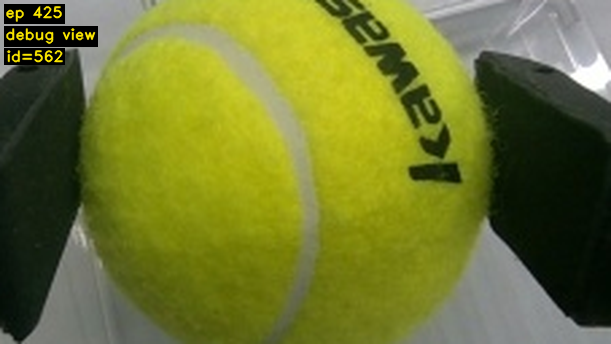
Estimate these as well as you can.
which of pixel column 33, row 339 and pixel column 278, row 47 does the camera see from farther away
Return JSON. {"result": "pixel column 33, row 339"}
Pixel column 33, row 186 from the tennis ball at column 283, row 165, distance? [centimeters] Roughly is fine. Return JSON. {"result_cm": 4}
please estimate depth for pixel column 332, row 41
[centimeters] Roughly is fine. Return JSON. {"result_cm": 7}
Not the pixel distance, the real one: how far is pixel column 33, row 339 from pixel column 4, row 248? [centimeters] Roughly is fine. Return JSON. {"result_cm": 8}
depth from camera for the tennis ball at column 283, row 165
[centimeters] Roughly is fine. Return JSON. {"result_cm": 6}
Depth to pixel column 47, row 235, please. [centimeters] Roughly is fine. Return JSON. {"result_cm": 8}
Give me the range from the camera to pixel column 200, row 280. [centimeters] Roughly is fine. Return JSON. {"result_cm": 7}
